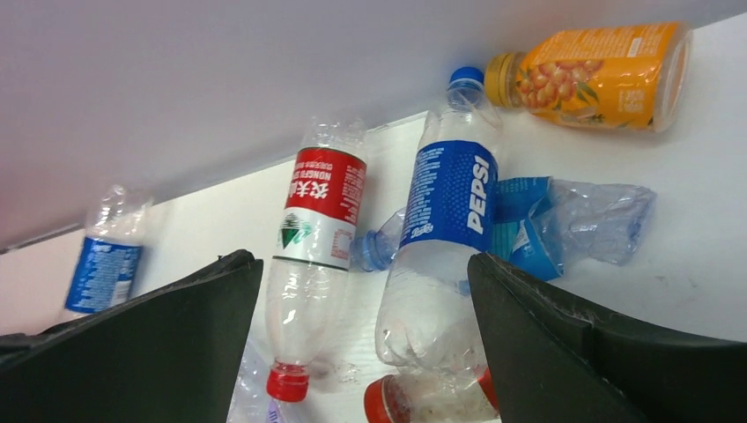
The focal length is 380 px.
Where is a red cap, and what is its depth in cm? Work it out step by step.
Location: (289, 378)
Opposite edges: (268, 380), (308, 385)
Span in pixels = √((308 - 268)² + (385 - 380)²) = 40 px
Physical span ≈ 3.0 cm
Distance = focal length × physical span / span in pixels = 380 × 3.0 / 40 = 28.5 cm
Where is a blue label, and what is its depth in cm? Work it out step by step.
Location: (454, 176)
Opposite edges: (409, 191), (492, 200)
Span in pixels = √((492 - 409)² + (200 - 191)²) = 83 px
Physical span ≈ 5.1 cm
Distance = focal length × physical span / span in pixels = 380 × 5.1 / 83 = 23.3 cm
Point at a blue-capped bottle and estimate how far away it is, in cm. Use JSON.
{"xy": [429, 339], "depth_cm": 19.2}
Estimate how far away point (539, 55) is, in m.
0.257
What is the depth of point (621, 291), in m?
0.247
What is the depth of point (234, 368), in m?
0.123
